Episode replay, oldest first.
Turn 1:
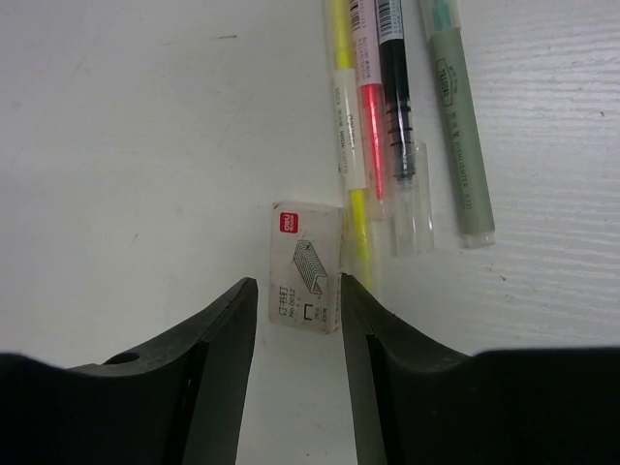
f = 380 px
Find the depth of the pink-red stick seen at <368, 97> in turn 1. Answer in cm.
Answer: Estimated at 15.3 cm.
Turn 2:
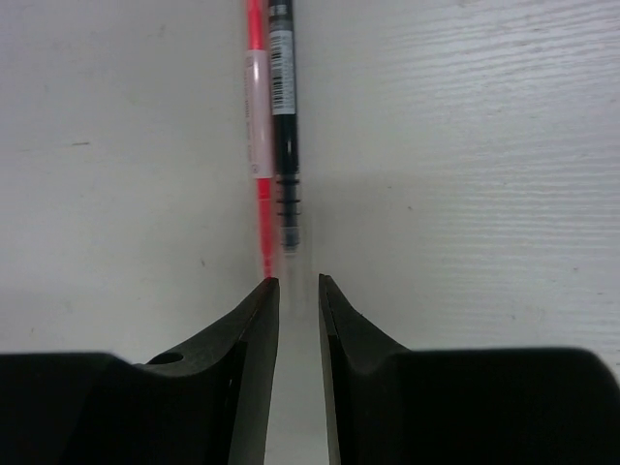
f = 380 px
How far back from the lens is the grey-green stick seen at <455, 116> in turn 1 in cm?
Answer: It's about 14.1 cm away.
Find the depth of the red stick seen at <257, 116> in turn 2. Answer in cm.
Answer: It's roughly 15.4 cm from the lens.
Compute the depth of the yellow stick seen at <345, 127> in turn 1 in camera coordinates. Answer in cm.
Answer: I'd say 15.8 cm.
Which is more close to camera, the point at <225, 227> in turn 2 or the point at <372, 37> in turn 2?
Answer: The point at <372, 37> in turn 2, it seems.
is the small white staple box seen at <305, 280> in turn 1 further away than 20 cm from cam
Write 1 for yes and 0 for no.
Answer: 0
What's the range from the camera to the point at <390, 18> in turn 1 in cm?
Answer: About 14.6 cm from the camera.
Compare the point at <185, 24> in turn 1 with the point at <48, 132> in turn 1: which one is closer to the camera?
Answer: The closer one is the point at <185, 24> in turn 1.
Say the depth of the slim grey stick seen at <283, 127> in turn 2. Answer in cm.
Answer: Looks like 14.9 cm.
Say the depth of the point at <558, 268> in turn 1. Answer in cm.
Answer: Estimated at 14.3 cm.
